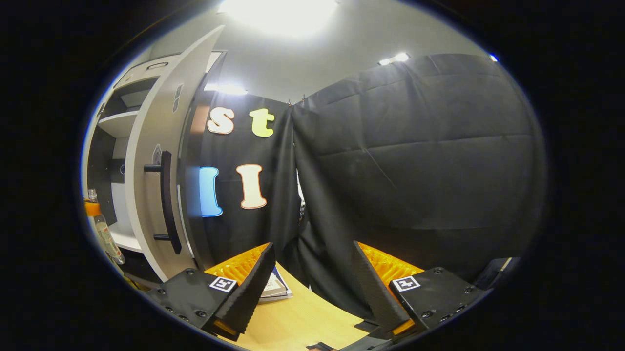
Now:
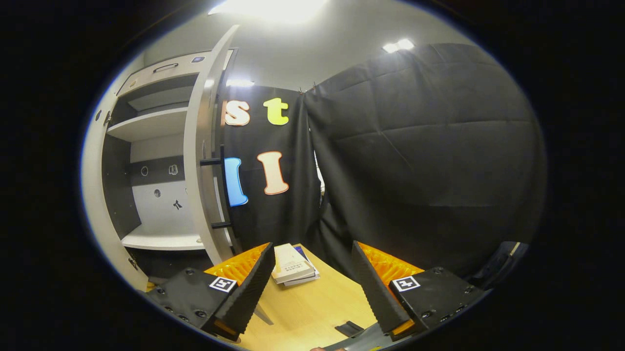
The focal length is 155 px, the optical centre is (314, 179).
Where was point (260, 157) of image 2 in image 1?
[239, 168]
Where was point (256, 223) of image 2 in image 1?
[230, 236]
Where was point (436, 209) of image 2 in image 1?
[422, 233]
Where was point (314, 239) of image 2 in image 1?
[291, 257]
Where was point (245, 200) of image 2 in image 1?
[219, 212]
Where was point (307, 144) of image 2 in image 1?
[290, 158]
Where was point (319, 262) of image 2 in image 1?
[293, 281]
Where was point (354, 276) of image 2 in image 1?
[333, 294]
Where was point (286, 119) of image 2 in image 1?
[271, 131]
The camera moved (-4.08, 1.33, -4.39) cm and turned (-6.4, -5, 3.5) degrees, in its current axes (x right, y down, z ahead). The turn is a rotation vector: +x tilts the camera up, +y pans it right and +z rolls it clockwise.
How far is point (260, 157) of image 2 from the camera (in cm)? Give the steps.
Same point in image 1: (239, 168)
Lens distortion: small
With the camera's turn undone = (239, 168) rotated by (6.4, 5, -3.5) degrees = (253, 155)
Disparity in x = 253 - 260 = -7 px, too small to triangulate
Estimated depth ≈ 95.6 cm
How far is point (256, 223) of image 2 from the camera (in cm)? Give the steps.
Same point in image 1: (230, 236)
Lens distortion: too large to triangulate
Estimated depth ≈ 89.5 cm
